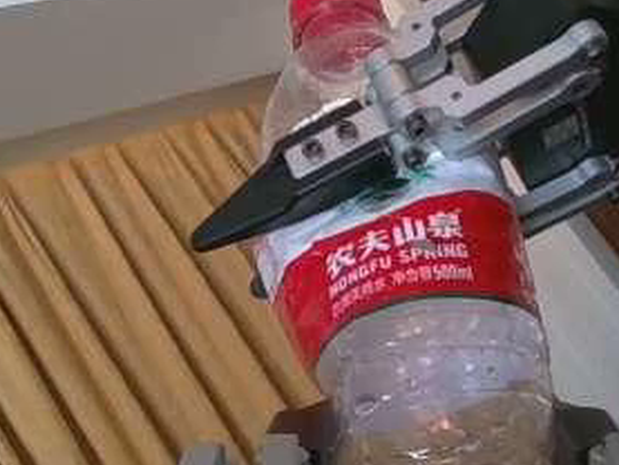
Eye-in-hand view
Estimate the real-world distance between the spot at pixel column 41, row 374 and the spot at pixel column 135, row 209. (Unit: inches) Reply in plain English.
The actual distance between the spot at pixel column 41, row 374 and the spot at pixel column 135, row 209 is close to 23.6 inches.
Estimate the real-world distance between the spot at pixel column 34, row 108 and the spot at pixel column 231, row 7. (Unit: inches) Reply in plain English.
The actual distance between the spot at pixel column 34, row 108 and the spot at pixel column 231, row 7 is close to 22.2 inches.
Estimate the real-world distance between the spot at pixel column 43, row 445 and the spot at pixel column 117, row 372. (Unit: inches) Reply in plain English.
The actual distance between the spot at pixel column 43, row 445 and the spot at pixel column 117, row 372 is close to 11.1 inches.
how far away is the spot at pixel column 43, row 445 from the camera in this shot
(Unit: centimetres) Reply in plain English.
The spot at pixel column 43, row 445 is at a depth of 226.3 centimetres.
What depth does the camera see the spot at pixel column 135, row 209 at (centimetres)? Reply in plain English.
The distance between the lens and the spot at pixel column 135, row 209 is 274.6 centimetres.
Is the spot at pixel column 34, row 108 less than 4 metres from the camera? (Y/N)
Y
